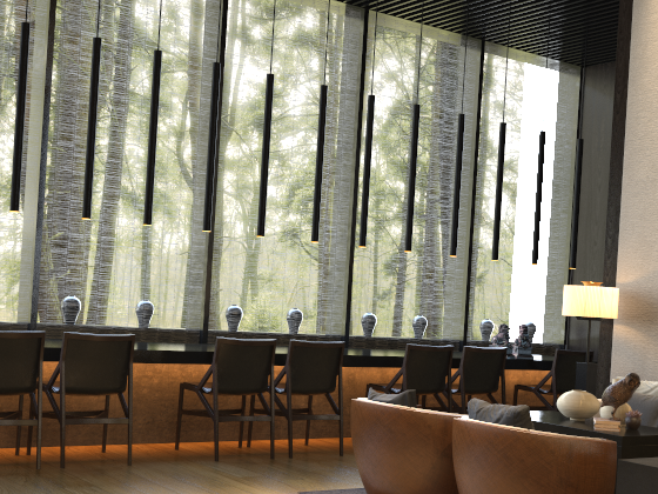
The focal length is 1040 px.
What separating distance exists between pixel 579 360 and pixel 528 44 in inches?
146

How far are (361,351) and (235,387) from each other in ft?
6.74

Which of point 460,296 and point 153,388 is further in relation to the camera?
point 460,296

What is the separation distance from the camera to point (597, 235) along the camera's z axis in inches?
448

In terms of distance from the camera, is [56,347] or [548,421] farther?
[56,347]

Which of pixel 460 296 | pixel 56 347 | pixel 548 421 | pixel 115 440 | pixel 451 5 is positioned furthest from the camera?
pixel 460 296

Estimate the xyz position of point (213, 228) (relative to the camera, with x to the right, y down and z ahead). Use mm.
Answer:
(-1009, -154, 9202)

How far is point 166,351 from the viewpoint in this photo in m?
7.28

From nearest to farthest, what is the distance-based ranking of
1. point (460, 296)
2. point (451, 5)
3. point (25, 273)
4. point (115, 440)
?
point (115, 440)
point (25, 273)
point (451, 5)
point (460, 296)

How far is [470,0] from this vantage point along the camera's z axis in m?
9.65

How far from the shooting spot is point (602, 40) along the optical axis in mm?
10604

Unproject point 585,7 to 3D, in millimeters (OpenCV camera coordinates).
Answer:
(2354, -2187, 9552)

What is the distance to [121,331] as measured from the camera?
880 cm

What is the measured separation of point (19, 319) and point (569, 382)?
460 cm

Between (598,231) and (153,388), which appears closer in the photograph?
(153,388)

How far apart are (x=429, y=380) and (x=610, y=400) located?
2779 millimetres

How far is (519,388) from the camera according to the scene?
29.7 feet

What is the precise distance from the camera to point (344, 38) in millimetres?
10369

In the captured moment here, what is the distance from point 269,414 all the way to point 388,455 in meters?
2.10

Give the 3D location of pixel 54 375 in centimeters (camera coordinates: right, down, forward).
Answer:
(-170, 80, 651)

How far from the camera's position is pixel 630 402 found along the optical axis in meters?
6.28

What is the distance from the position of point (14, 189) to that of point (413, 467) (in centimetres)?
348

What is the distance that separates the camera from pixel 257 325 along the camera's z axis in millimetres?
9506
